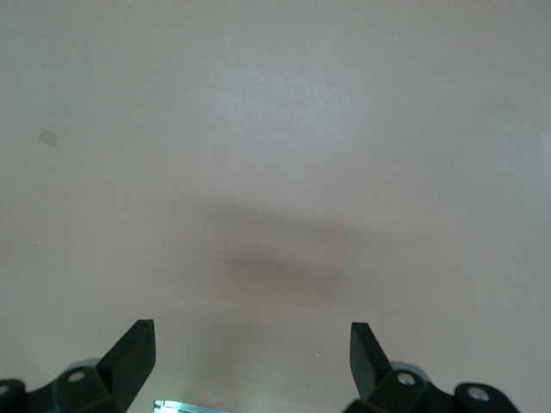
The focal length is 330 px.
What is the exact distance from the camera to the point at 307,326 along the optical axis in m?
0.62

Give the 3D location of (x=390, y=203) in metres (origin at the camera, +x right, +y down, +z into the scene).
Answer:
(0.196, -0.008, 0.577)

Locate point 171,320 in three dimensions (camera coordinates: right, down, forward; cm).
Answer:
(-20.0, 21.3, 62.8)

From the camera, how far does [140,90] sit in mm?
553

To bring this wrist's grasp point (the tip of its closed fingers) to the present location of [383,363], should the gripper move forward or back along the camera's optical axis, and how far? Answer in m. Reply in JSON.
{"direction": "back", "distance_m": 0.050}

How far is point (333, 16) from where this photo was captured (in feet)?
1.72

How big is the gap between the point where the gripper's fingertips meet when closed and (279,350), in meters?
0.52

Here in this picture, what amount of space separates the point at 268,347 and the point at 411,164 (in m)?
0.42

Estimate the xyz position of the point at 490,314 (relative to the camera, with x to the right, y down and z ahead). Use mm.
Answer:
(392, 197, 609)

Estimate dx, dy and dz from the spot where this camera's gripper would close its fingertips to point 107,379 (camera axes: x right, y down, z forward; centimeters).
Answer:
(-4.8, 0.0, -4.9)

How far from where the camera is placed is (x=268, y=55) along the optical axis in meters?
0.54

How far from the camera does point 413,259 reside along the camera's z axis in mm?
594

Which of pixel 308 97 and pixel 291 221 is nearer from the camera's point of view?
pixel 308 97

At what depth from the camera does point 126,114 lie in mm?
561

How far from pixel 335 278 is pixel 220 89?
38.4 cm

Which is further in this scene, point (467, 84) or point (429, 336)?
point (429, 336)

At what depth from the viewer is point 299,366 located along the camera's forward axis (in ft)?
2.10

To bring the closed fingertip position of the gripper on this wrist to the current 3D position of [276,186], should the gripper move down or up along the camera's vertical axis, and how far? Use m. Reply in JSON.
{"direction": "up", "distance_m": 0.097}

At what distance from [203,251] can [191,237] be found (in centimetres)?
3.4

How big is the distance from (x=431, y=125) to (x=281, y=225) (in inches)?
12.00

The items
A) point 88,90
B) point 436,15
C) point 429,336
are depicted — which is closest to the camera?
point 436,15

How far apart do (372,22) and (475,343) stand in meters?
0.60

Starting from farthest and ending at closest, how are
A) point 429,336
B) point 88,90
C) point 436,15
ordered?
point 429,336 → point 88,90 → point 436,15

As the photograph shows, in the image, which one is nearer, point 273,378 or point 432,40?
point 432,40

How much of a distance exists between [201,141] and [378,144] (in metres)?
0.30

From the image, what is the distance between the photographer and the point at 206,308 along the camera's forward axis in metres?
0.62

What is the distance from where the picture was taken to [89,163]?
577mm
